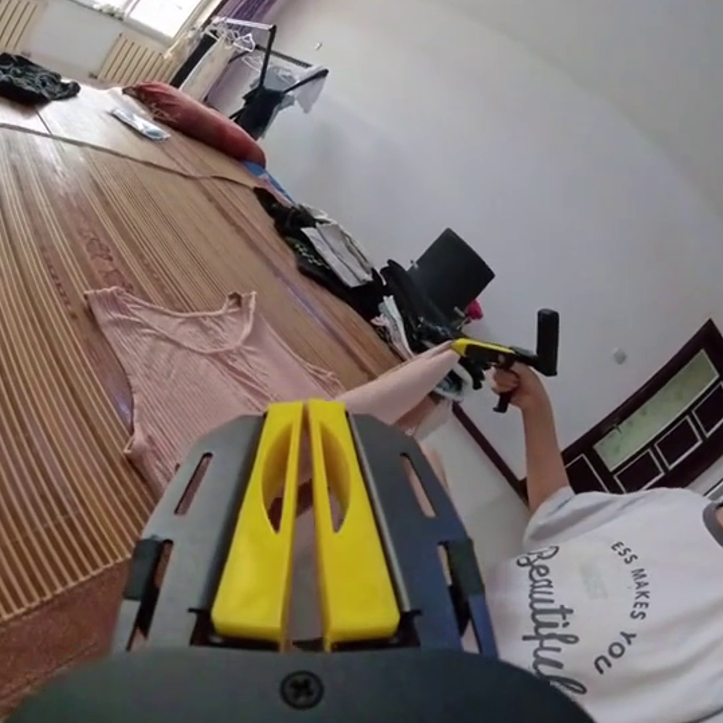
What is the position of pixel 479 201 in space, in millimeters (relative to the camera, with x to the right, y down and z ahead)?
(1186, -1571, 3519)

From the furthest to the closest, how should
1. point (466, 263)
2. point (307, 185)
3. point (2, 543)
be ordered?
point (307, 185), point (466, 263), point (2, 543)

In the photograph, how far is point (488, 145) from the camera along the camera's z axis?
337.0 cm

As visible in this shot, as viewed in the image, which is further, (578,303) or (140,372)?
(578,303)

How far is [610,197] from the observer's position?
9.840 ft

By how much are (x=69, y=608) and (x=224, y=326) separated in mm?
614

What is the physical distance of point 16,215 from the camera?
0.508m

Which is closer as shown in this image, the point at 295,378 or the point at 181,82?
the point at 295,378

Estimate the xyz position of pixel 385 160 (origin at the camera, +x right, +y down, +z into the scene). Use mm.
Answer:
(308, -2143, 3773)

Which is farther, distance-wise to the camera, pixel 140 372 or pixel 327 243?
pixel 327 243

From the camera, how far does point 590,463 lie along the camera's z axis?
3.396 m

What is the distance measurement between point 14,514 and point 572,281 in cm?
397.1

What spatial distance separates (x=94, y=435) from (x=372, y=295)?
1.242 metres

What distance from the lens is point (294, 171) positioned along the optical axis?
4.157 meters

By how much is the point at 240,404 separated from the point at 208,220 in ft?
2.428

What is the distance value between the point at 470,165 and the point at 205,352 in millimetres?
3691

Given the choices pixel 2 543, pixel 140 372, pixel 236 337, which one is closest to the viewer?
pixel 2 543

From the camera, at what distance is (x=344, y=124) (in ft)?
12.627

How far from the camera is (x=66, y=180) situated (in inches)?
27.28

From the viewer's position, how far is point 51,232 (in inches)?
21.87

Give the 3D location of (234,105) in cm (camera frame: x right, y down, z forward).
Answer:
(-137.0, -307.5, 376.1)

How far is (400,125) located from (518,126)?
1.210m

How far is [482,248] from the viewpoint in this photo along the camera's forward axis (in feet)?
11.799
